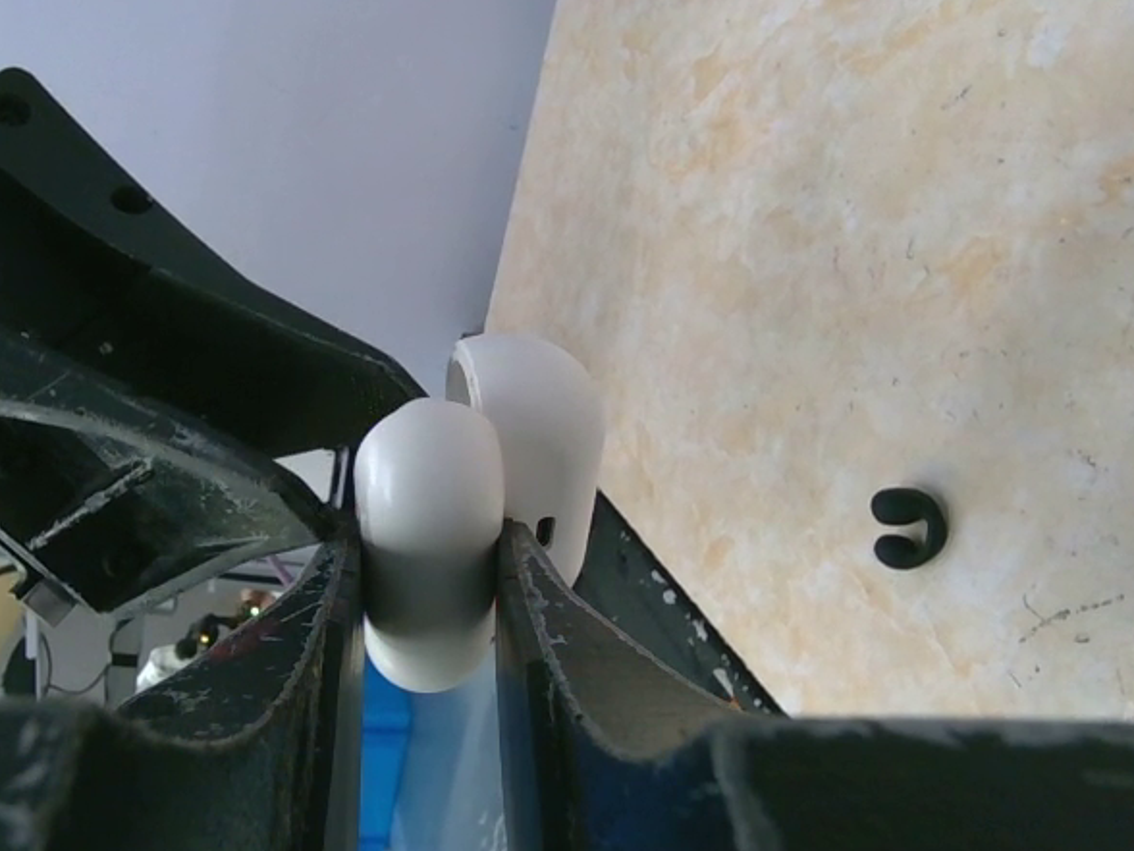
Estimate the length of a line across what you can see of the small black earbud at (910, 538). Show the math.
Actual size ≈ 2.5 cm
Endpoints: (910, 489), (910, 568)
Size in the image = 568 - 489 = 79 px
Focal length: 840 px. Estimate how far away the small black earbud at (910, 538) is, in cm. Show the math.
Depth = focal length × actual size / size in the image = 840 × 2.5 / 79 = 26.6 cm
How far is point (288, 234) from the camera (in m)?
0.80
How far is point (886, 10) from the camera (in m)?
0.32
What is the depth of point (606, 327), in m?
0.54
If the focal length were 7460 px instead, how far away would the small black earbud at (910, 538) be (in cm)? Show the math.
Depth = focal length × actual size / size in the image = 7460 × 2.5 / 79 = 236.1 cm
